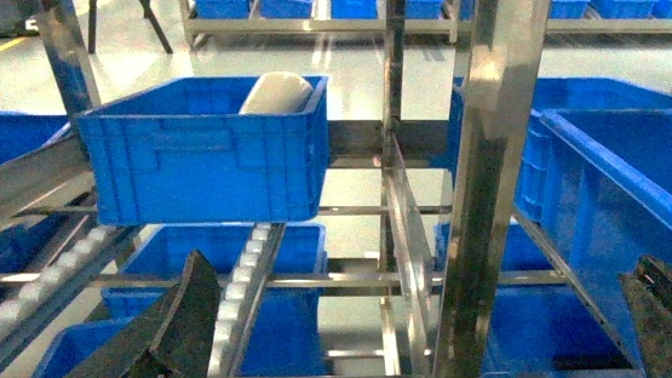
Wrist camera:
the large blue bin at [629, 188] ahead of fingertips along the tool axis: 28 centimetres
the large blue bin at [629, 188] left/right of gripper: Right
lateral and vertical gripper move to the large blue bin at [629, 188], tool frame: Right: 21 centimetres, then down: 16 centimetres
